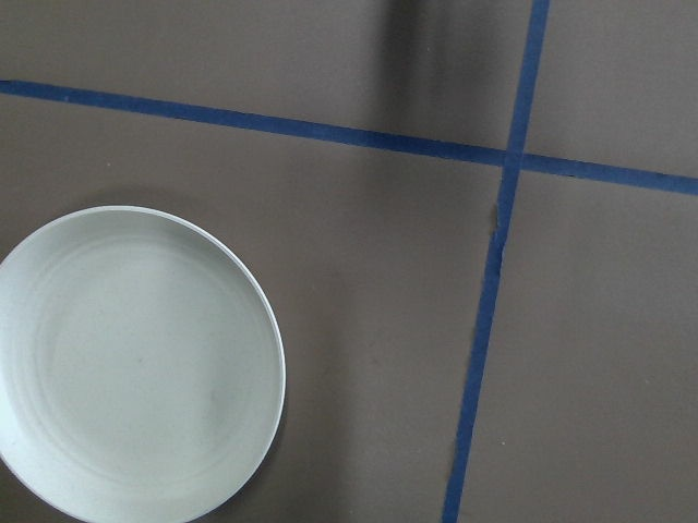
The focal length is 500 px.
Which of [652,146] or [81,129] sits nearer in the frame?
[652,146]

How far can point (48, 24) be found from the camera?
0.326 metres

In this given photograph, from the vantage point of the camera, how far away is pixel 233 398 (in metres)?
0.327

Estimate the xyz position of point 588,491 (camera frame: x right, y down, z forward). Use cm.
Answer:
(15.1, 14.7, 31.8)

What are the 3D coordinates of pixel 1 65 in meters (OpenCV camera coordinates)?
(-0.230, -0.128, 0.330)

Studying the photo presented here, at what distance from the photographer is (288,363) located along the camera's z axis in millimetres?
332

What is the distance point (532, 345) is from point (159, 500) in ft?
0.851

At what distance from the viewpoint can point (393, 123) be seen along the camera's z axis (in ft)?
1.026

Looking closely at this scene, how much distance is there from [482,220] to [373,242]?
69mm

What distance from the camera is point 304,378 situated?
0.331 meters

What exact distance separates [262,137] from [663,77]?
24.5 cm

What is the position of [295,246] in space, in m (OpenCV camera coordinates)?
(-0.036, -0.008, 0.325)

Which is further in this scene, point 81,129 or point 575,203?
point 81,129

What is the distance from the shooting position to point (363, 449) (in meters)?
0.329

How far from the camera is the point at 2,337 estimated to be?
0.326 metres

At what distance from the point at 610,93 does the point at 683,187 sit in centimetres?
7.2

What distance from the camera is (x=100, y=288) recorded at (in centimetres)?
33.0

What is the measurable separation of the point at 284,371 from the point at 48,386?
0.163 metres

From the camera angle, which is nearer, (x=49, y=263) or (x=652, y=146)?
(x=652, y=146)

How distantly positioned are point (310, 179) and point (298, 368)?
0.406 ft

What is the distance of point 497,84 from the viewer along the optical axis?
30.6 cm
